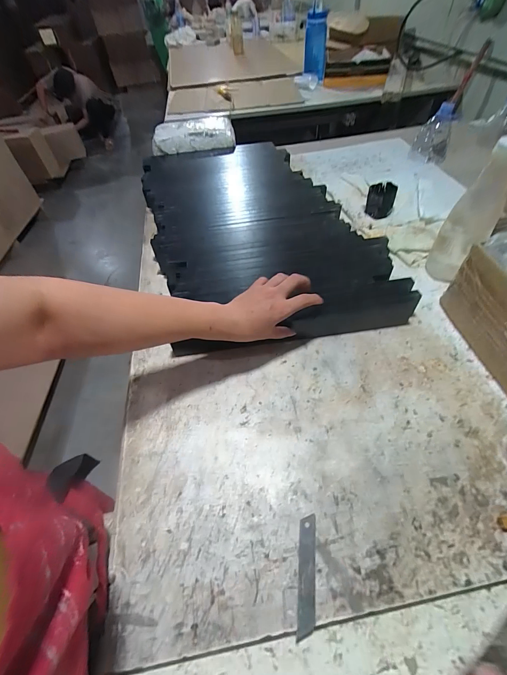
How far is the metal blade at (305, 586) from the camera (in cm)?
31.0
